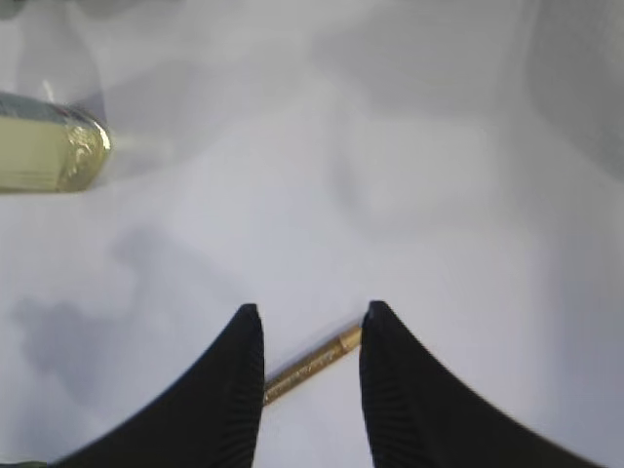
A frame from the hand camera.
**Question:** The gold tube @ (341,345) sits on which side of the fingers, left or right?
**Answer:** right

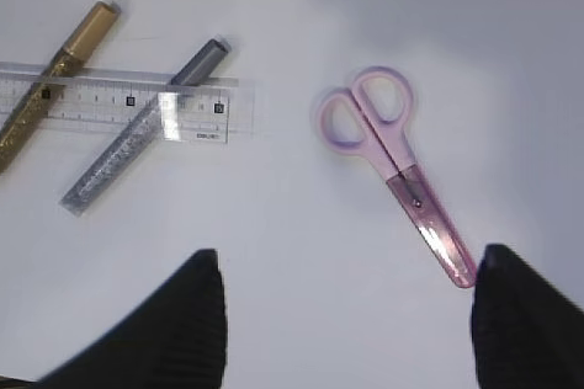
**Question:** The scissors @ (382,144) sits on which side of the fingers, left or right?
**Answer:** right

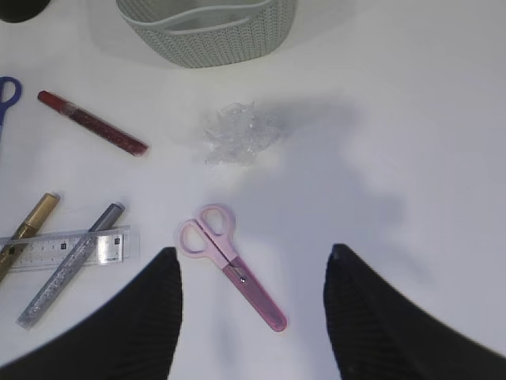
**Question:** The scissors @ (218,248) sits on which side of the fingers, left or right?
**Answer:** left

